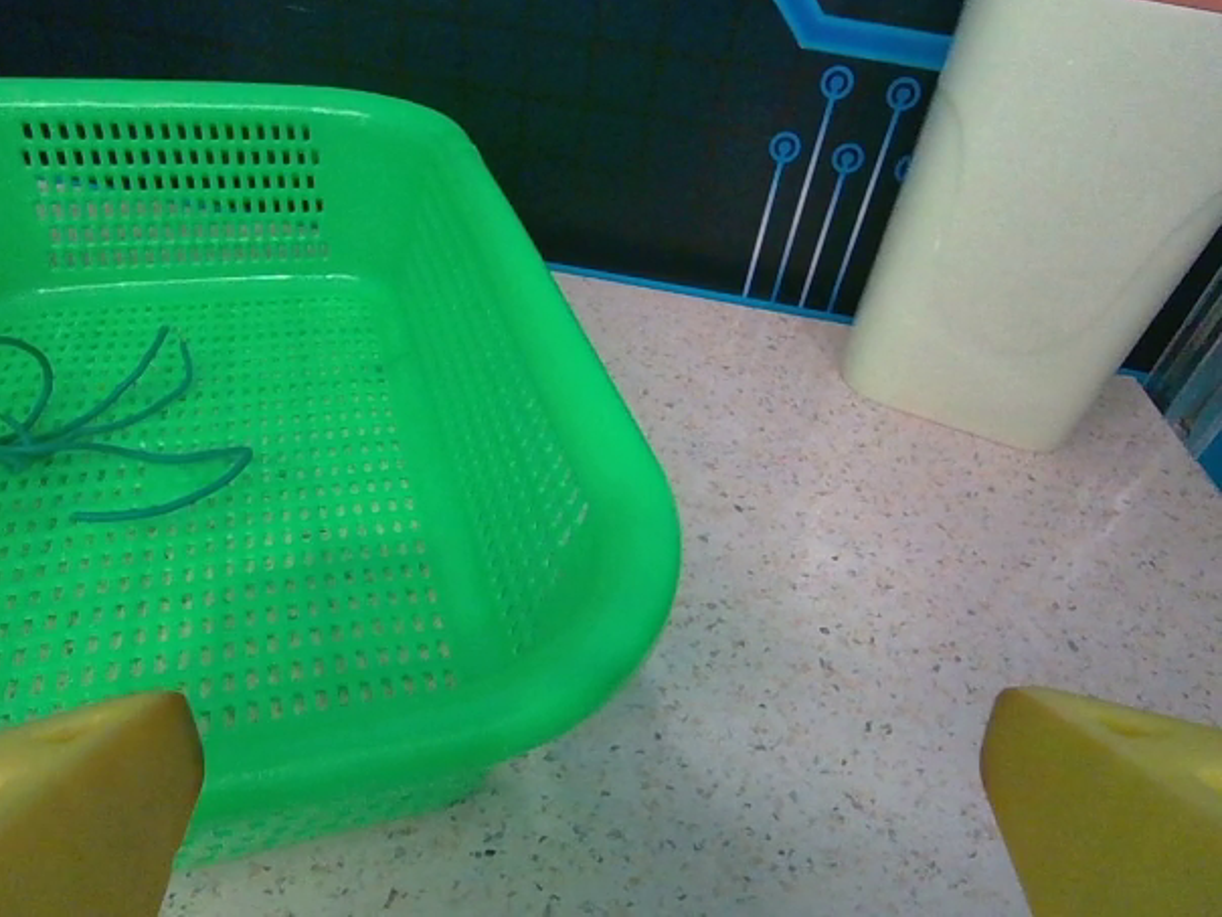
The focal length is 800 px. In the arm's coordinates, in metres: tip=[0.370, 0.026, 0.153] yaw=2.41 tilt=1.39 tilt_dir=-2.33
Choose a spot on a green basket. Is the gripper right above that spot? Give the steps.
Green basket: at (533, 452)
Spot straight below the gripper: below the picture
Offset right in the picture ≈ -0.008 m
Offset up in the picture ≈ 0.136 m
Picture right, in the arm's axes = (cos(yaw), sin(yaw)) = (cos(2.41), sin(2.41)) = (-0.744, 0.668)
Picture up, in the arm's axes = (-sin(yaw), cos(yaw)) = (-0.668, -0.744)
Move = offset right × picture right + offset up × picture up = -0.008 × (-0.744, 0.668) + 0.136 × (-0.668, -0.744) = (-0.085, -0.107) m
New position = tip + move = (0.370, 0.026) + (-0.085, -0.107) = (0.285, -0.081) m
Distance to move = √((-0.085)² + (-0.107)²) = 0.137 m
Lined up (within 0.02 m)? 0.137 ≥ 0.02, so no
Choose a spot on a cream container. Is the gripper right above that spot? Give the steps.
Cream container: at (1059, 191)
Spot straight below the gripper: below the picture
Offset right in the picture ≈ 0.197 m
Offset up in the picture ≈ 0.266 m
Picture right, in the arm's axes = (cos(yaw), sin(yaw)) = (cos(2.41), sin(2.41)) = (-0.744, 0.668)
Picture up, in the arm's axes = (-sin(yaw), cos(yaw)) = (-0.668, -0.744)
Move = offset right × picture right + offset up × picture up = 0.197 × (-0.744, 0.668) + 0.266 × (-0.668, -0.744) = (-0.324, -0.066) m
New position = tip + move = (0.370, 0.026) + (-0.324, -0.066) = (0.046, -0.040) m
Distance to move = √((-0.324)² + (-0.066)²) = 0.331 m
Lined up (within 0.02 m)? 0.331 ≥ 0.02, so no
